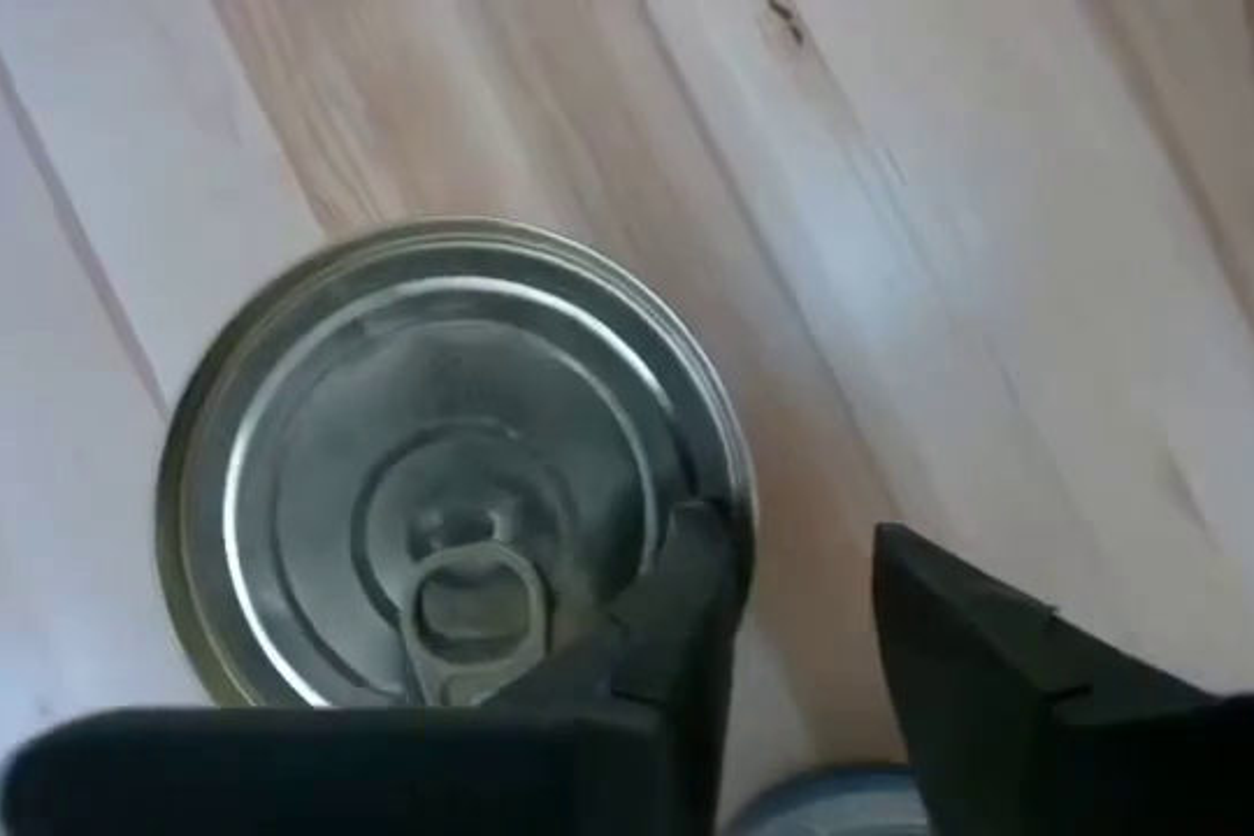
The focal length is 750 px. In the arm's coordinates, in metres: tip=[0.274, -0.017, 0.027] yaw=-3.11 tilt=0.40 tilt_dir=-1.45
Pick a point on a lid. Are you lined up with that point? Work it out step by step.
Lid: pixel (421, 414)
Going straight down, the gripper lands at: (795, 529)
Offset right in the picture ~ -0.071 m
Offset up in the picture ~ 0.022 m
Picture right, in the arm's axes = (cos(yaw), sin(yaw)) = (cos(-3.11), sin(-3.11)) = (-1.000, -0.032)
Picture up, in the arm's axes = (-sin(yaw), cos(yaw)) = (0.032, -1.000)
Move = offset right * picture right + offset up * picture up = -0.071 * (-1.000, -0.032) + 0.022 * (0.032, -1.000) = (0.072, -0.020) m
New position = tip + move = (0.274, -0.017) + (0.072, -0.020) = (0.346, -0.037) m
Distance to move = sqrt(0.072**2 + (-0.020)**2) = 0.075 m
Lined up (within 0.02 m)? 0.075 >= 0.02, so no
